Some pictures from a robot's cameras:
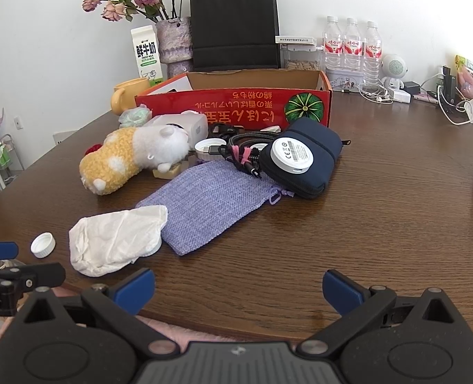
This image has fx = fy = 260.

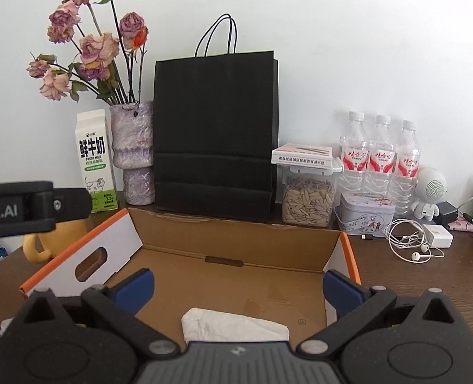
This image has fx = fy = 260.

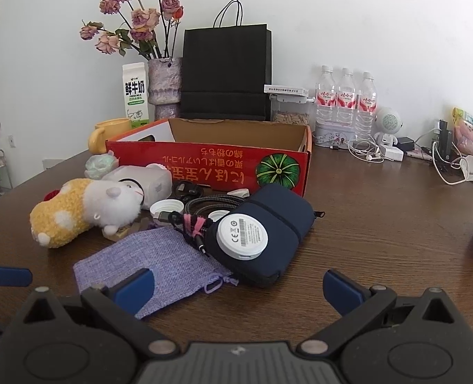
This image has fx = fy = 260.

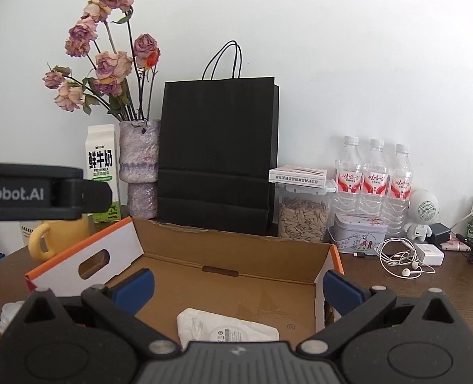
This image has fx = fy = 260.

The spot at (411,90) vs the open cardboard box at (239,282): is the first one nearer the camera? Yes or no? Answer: No
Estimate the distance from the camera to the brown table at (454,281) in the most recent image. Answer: Approximately 33.3 cm
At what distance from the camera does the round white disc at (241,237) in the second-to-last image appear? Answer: Approximately 19.7 cm
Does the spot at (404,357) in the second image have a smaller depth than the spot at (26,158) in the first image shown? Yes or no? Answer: Yes
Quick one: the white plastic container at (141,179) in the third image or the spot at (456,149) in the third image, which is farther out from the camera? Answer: The spot at (456,149) in the third image
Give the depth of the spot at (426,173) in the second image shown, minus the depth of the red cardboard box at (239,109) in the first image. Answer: 6.9 cm
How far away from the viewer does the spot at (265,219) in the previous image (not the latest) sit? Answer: Approximately 23.4 cm
